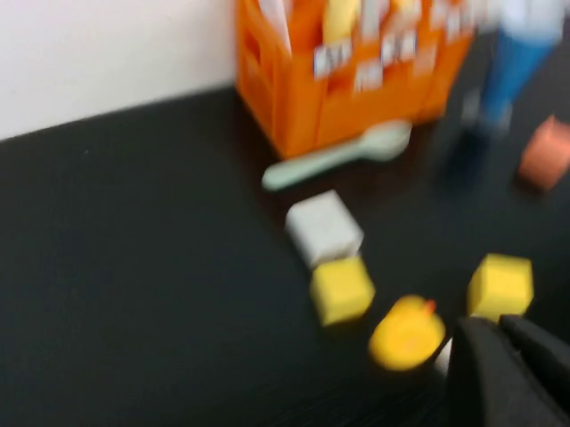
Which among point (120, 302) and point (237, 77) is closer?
point (120, 302)

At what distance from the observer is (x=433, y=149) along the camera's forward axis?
0.575 m

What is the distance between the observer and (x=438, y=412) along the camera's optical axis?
40.1cm

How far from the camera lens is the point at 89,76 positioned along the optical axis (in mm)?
516

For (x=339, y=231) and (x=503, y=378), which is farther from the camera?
(x=339, y=231)

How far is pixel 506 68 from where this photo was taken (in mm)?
541

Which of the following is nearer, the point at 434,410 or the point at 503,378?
the point at 503,378

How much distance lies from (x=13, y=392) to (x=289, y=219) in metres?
0.255

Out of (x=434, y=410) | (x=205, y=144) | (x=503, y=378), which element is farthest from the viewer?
(x=205, y=144)

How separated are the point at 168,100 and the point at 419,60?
0.259 m

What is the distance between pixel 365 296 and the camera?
16.95 inches

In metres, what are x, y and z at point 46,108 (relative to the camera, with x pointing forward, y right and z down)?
(0.523, -0.226, -0.108)

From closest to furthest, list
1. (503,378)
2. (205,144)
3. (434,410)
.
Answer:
(503,378) < (434,410) < (205,144)

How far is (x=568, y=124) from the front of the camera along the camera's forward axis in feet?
2.049

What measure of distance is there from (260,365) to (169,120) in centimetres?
27.6

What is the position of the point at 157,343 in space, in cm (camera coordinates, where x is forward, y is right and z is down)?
(41.5, -9.6, 9.5)

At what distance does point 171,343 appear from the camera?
16.36 inches

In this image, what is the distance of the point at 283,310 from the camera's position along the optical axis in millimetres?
438

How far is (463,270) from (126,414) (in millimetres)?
305

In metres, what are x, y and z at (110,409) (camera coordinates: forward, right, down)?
(0.387, -0.122, 0.135)

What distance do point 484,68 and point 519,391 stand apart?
0.675 meters

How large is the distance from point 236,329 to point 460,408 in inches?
13.06

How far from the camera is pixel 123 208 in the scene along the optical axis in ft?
1.591
